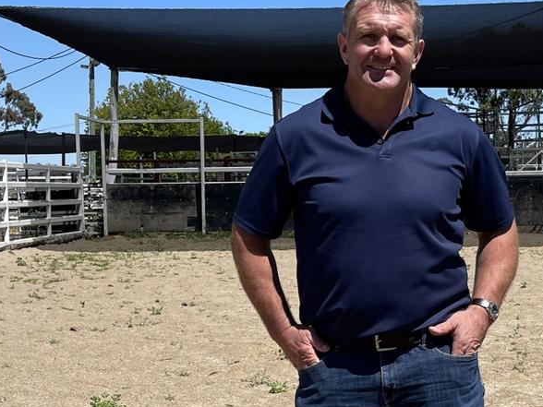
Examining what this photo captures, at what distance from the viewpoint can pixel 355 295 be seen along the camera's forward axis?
217 cm

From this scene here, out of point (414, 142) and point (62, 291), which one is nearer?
point (414, 142)

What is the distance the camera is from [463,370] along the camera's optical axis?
2.23 m

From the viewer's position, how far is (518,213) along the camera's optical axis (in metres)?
18.5

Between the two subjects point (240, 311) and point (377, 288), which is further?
point (240, 311)

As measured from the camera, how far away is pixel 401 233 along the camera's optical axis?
85.6 inches

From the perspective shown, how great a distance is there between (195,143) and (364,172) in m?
21.4

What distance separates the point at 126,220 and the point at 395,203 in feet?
56.3

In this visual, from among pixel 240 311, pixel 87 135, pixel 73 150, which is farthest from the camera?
pixel 73 150

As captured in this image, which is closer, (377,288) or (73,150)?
(377,288)

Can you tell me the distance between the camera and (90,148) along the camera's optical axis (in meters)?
26.7

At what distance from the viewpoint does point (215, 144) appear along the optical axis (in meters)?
23.7

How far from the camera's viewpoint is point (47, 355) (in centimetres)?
698

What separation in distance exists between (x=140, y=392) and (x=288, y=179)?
12.8ft

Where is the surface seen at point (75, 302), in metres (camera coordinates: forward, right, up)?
(9.66, -1.93, -0.98)

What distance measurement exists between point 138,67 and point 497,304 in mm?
17830

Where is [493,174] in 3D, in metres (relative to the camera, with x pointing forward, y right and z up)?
(2.31, 0.54, 0.07)

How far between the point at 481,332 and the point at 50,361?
503cm

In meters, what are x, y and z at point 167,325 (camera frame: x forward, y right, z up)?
(8.27, -0.88, -1.05)

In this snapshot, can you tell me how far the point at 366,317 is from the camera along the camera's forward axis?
2170 millimetres

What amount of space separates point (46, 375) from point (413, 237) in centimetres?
469

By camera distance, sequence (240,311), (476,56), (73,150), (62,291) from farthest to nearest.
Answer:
(73,150) > (476,56) > (62,291) > (240,311)

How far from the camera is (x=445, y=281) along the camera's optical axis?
87.5 inches
